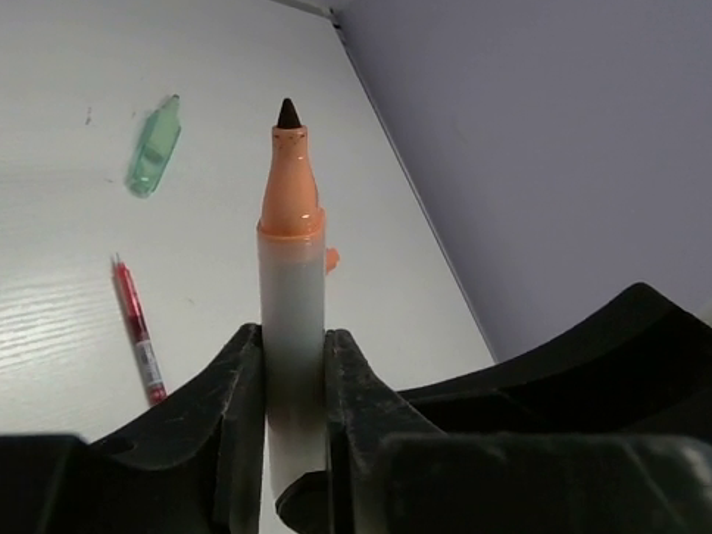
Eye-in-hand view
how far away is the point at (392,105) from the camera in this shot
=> Around 0.86m.
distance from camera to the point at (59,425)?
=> Approximately 0.32m.
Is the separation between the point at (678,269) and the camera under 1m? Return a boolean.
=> True
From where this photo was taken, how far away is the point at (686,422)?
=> Close to 0.14m.
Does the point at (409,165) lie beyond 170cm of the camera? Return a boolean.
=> False
